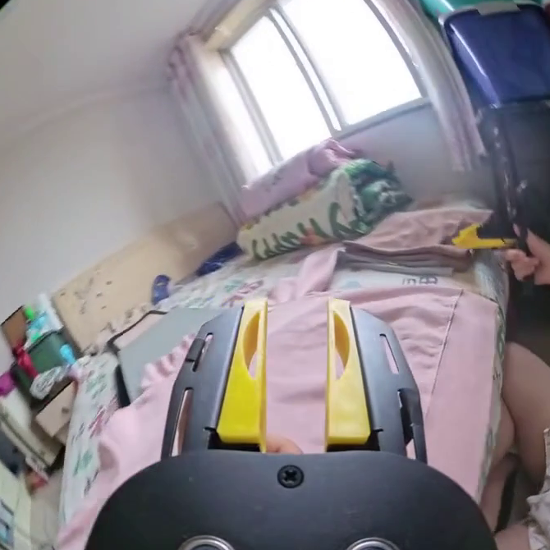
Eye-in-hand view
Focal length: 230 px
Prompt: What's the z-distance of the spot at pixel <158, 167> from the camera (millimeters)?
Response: 2275 millimeters.

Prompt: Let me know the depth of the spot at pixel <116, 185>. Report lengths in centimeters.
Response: 202.3 centimeters.

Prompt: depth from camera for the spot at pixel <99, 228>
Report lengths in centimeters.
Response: 191.2 centimeters.

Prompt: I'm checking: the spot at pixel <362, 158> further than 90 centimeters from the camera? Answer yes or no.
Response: Yes.

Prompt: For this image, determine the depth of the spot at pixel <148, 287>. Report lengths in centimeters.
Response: 208.6 centimeters.

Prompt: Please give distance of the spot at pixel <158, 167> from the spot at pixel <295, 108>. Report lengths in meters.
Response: 1.565 meters.

